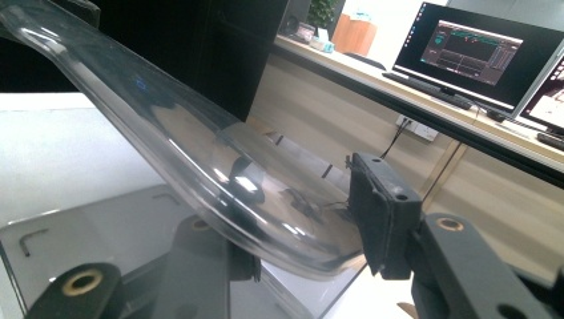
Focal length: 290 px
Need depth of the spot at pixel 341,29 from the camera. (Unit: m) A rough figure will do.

4.11 m.

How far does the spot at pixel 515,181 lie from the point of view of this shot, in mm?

Depth: 1102 mm.

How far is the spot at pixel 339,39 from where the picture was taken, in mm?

It's about 4139 mm away.

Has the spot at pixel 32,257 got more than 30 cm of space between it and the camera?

no

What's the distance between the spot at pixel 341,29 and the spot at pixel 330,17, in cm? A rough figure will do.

The distance is about 22 cm.

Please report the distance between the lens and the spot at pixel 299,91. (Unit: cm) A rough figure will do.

It's 155 cm away.

